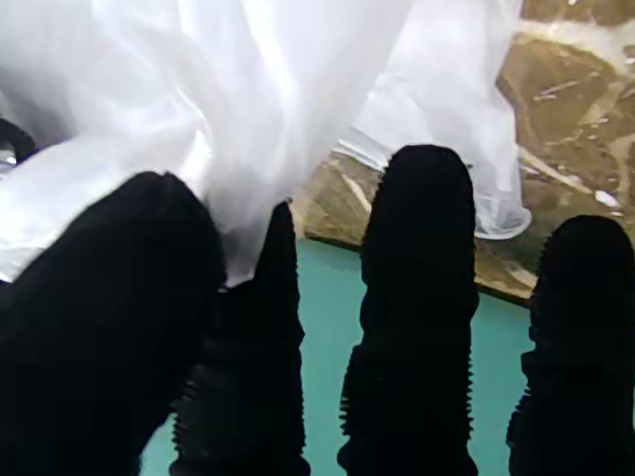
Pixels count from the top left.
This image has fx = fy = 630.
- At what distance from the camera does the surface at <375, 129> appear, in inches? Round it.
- 8 inches
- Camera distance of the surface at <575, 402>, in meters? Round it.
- 0.11 meters
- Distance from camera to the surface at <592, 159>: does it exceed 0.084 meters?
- yes
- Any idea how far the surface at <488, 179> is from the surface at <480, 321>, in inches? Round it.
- 3 inches
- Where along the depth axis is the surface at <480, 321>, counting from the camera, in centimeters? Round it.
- 24 centimeters
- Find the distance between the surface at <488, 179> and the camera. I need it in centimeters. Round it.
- 19 centimeters
